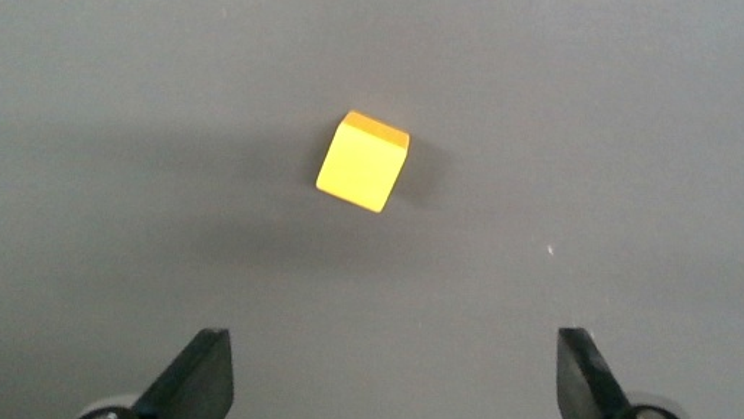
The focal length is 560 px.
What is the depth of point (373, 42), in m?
0.415
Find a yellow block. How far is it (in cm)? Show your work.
Position in the image: (366, 155)
Opposite edges: (348, 200), (379, 124)
Span in pixels = sqrt((379 - 348)**2 + (200 - 124)**2) = 82 px
Physical span ~ 5.9 cm
Distance = focal length * physical span / span in pixels = 560 * 5.9 / 82 = 40.3 cm
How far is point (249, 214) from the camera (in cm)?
44.7
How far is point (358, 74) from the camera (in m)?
0.421
